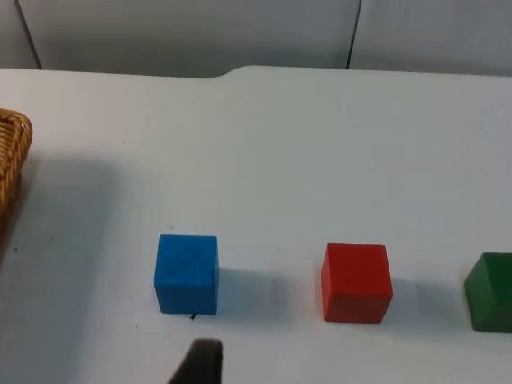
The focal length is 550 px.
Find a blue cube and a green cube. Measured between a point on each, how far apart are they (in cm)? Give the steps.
Blue cube: pixel (187, 275), depth ≈ 42.1 cm
Green cube: pixel (501, 292), depth ≈ 42.0 cm
Difference in the image plane ≈ 23.8 cm
Depth difference = 42.1 - 42.0 = 0.1 cm
Total distance = √(difference in the image plane² + depth difference²) = √(23.8² + 0.1²) = 23.8 cm
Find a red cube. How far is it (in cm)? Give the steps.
Location: (357, 282)
Edges: (356, 244), (356, 323)
Apparent size = 323 - 244 = 79 px
Actual size ≈ 6.4 cm
Distance = focal length · actual size / apparent size = 550 · 6.4 / 79 = 44.6 cm
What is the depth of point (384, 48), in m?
0.654
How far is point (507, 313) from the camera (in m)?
0.422
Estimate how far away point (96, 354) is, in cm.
43.1
